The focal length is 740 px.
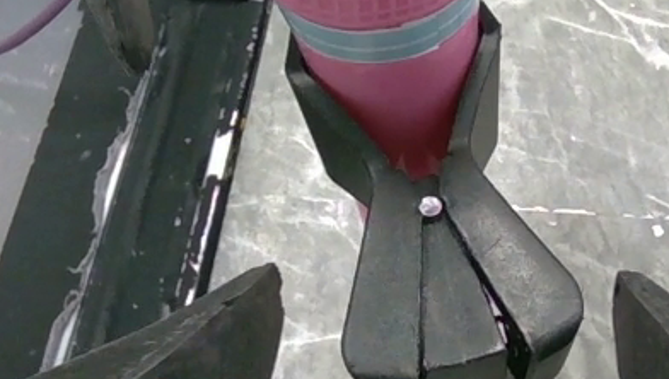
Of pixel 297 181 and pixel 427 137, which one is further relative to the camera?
pixel 297 181

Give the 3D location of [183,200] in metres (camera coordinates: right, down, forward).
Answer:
(-0.087, 0.007, 0.463)

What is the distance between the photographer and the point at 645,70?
450mm

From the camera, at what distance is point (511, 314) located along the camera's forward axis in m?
0.12

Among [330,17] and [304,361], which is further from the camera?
[304,361]

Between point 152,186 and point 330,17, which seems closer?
point 330,17

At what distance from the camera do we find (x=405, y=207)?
5.02 inches

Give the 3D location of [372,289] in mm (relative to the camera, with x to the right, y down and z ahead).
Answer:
(7, 16, 120)

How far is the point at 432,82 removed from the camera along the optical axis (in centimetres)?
13.0

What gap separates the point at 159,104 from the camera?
49.4 centimetres

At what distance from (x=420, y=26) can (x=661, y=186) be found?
0.35 metres

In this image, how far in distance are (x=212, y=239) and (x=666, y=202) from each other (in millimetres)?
267

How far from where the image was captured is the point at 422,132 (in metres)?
0.14

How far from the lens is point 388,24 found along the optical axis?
0.11m

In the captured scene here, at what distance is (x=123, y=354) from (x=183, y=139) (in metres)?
0.39

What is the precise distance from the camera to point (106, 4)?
14.9 cm

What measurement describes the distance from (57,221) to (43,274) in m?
0.03

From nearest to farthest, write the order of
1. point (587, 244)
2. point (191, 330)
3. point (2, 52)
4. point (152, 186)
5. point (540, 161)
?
point (191, 330) < point (587, 244) < point (540, 161) < point (152, 186) < point (2, 52)

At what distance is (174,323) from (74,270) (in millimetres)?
355

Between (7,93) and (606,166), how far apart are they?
382mm

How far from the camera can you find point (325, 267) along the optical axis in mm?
430

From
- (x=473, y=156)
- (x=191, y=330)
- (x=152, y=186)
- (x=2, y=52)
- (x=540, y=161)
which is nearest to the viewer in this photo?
(x=191, y=330)

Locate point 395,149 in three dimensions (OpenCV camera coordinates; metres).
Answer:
(0.012, -0.008, 0.147)
